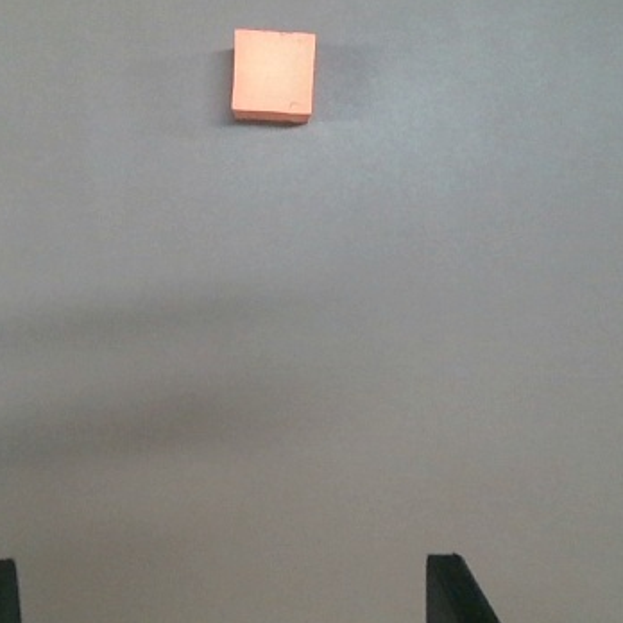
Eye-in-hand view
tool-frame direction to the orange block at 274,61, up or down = up
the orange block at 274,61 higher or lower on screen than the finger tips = higher
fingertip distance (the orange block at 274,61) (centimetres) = 44.3
